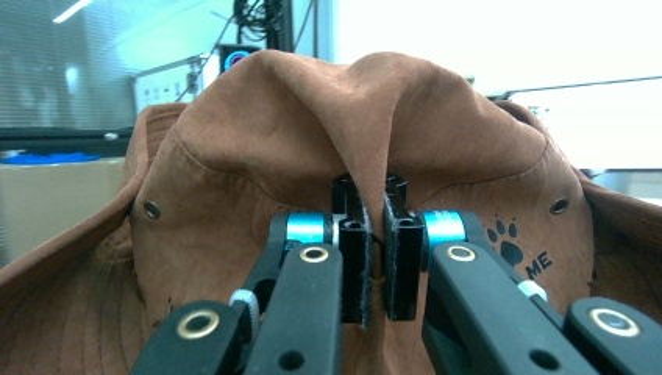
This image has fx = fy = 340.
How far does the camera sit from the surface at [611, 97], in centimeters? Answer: 136.9 centimeters
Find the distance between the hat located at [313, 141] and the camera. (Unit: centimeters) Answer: 12.8 centimeters
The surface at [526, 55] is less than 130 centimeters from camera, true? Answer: No
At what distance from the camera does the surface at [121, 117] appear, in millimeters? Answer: 2139 millimeters
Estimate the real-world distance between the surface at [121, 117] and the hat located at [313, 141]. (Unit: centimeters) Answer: 244.4 centimeters
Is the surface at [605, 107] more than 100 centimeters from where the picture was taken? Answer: Yes
